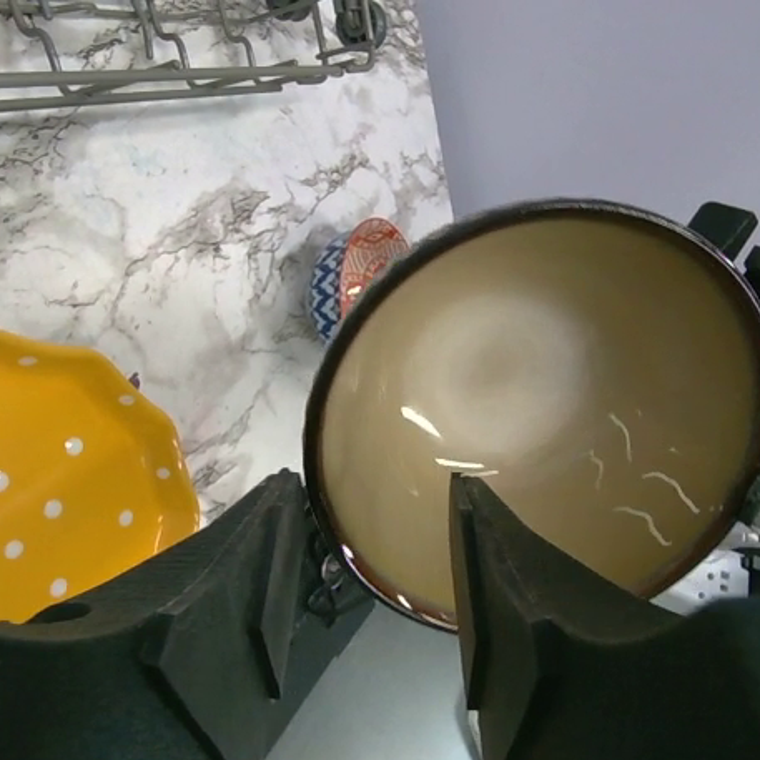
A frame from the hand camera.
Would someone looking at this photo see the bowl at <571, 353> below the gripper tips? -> No.
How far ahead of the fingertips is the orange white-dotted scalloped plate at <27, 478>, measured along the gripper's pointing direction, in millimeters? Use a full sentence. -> For the fingertips to be even with the orange white-dotted scalloped plate at <27, 478>, the arm must advance 65 millimeters.
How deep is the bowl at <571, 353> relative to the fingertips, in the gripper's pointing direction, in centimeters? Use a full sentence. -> The approach-axis offset between the TCP and the bowl at <571, 353> is 3.9 centimeters.
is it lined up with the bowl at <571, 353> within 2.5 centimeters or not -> No.
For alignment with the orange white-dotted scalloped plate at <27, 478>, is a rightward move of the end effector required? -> No.
